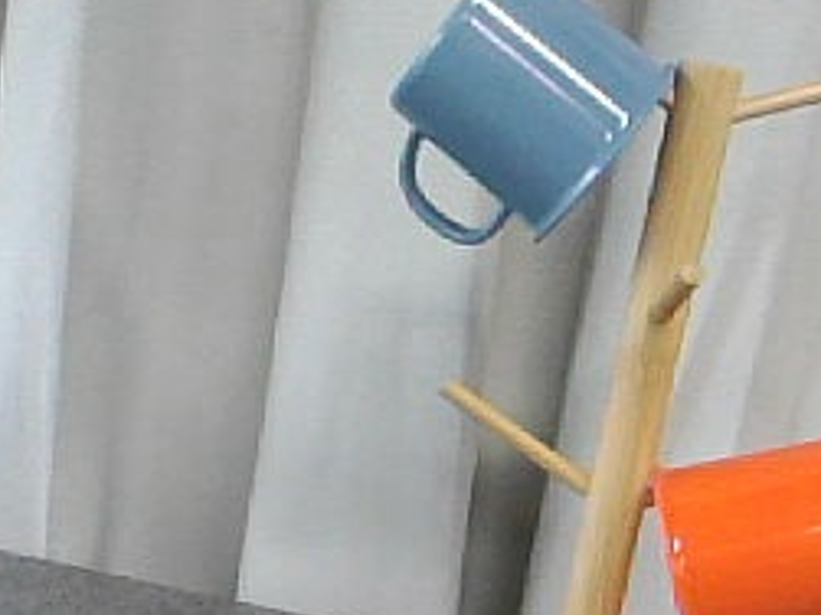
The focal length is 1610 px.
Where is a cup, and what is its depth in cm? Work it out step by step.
Position in the image: (531, 89)
Edges: (427, 50), (592, 178)
Span in pixels = √((592 - 427)² + (178 - 50)²) = 209 px
Physical span ≈ 6.5 cm
Distance from the camera = focal length · physical span / span in pixels = 1610 · 6.5 / 209 = 50.1 cm
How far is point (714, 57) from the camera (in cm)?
66.6
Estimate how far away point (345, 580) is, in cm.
74.0
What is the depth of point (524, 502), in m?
0.760
